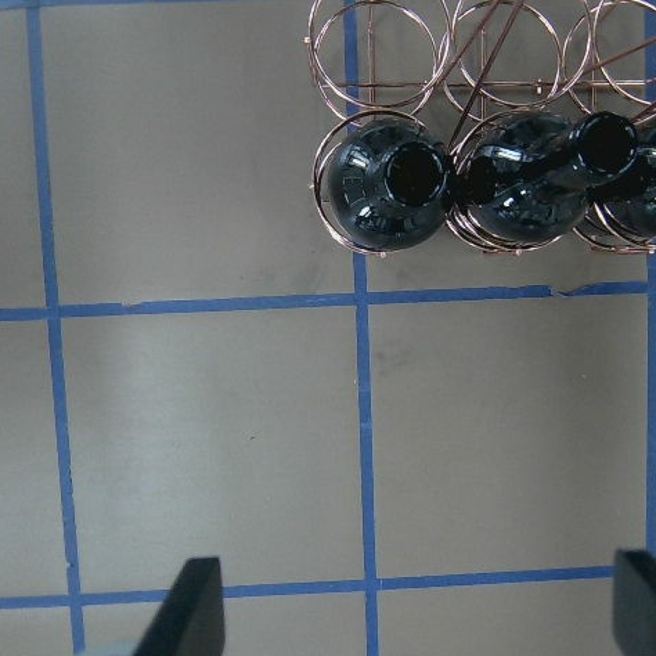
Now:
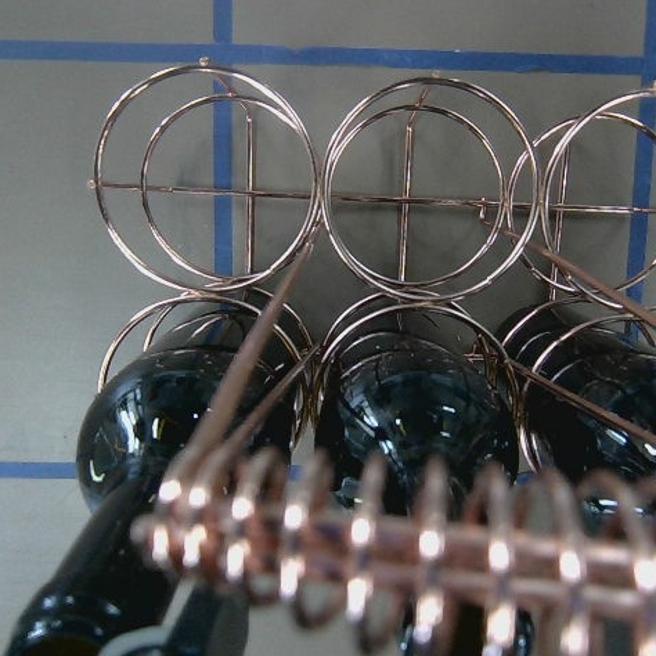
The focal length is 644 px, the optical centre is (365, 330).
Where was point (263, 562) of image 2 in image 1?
moved
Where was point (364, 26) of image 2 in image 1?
out of view
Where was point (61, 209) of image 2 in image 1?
[237, 106]
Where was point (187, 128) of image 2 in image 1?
[328, 40]
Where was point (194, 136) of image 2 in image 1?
[330, 48]
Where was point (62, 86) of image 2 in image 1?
[237, 17]
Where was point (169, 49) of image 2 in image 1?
out of view
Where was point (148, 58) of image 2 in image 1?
out of view
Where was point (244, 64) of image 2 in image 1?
out of view
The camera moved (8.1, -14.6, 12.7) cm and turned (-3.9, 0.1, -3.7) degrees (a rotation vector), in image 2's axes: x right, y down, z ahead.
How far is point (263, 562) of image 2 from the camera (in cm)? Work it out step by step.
Same point in image 1: it moved, so can't triangulate
Estimated depth ≈ 12.1 cm
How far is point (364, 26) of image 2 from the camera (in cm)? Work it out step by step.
Same point in image 1: out of view, so can't triangulate
Estimated depth ≈ 34.6 cm
